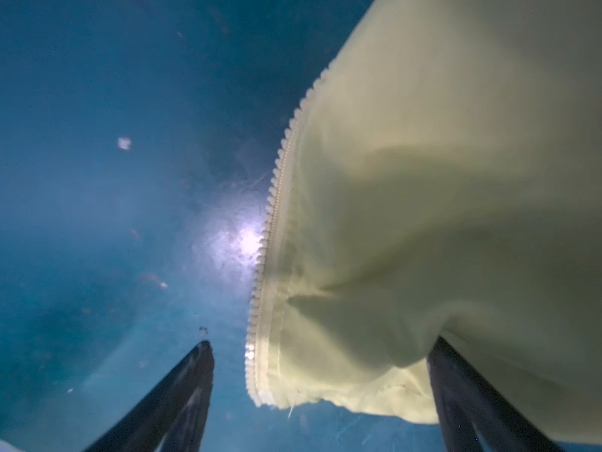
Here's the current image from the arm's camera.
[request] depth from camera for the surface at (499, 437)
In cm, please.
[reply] Roughly 5.8 cm.
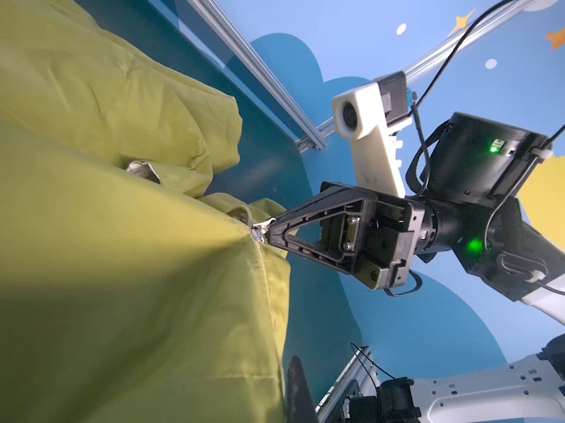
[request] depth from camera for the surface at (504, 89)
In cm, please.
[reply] Roughly 66.6 cm.
